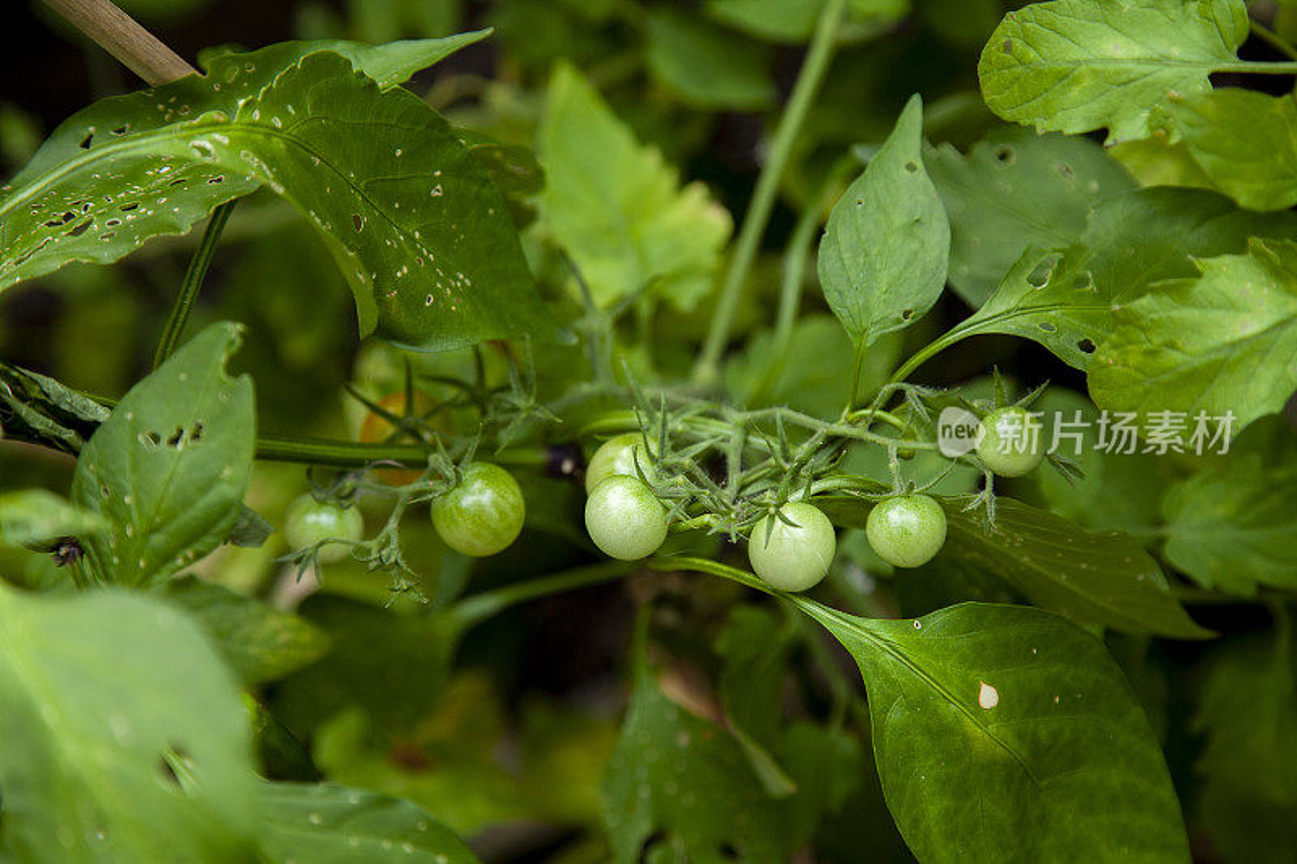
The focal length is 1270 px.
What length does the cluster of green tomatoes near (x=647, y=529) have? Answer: 5.0 inches.
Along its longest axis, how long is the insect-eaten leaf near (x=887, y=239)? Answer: 1.8 inches.
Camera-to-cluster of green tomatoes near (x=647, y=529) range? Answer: 8.3 inches.
